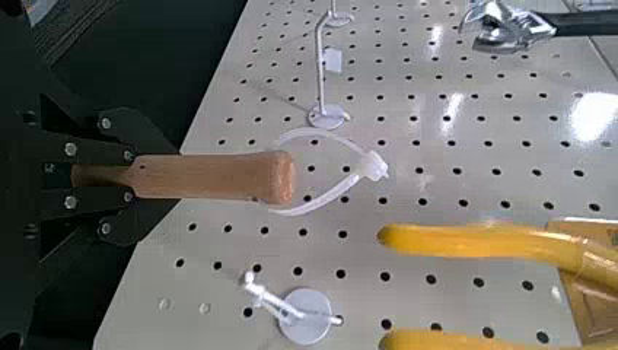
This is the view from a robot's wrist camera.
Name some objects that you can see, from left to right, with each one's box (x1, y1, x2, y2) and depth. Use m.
1. white metal hook: [242, 271, 343, 325], 0.197 m
2. white metal hook: [308, 10, 351, 130], 0.292 m
3. white metal hook: [326, 0, 354, 28], 0.392 m
4. yellow handled tool: [379, 225, 618, 290], 0.115 m
5. adjustable wrench: [459, 0, 618, 54], 0.199 m

